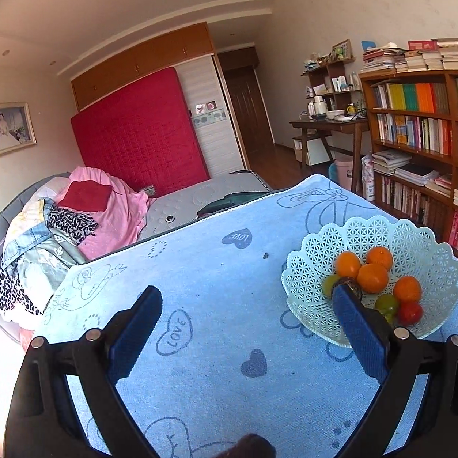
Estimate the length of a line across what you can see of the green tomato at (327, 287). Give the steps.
Physical size ≈ 3.0 cm
Endpoints: (324, 296), (333, 273)
Size in pixels = √((333 - 324)² + (296 - 273)²) = 25 px
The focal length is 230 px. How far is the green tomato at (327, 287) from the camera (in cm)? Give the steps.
Depth = focal length · physical size / size in pixels = 230 · 3.0 / 25 = 27.6 cm
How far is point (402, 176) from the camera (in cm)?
134.3
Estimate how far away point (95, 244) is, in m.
1.07
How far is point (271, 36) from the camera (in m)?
2.92
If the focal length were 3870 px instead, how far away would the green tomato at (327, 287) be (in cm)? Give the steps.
Depth = focal length · physical size / size in pixels = 3870 · 3.0 / 25 = 464.4 cm
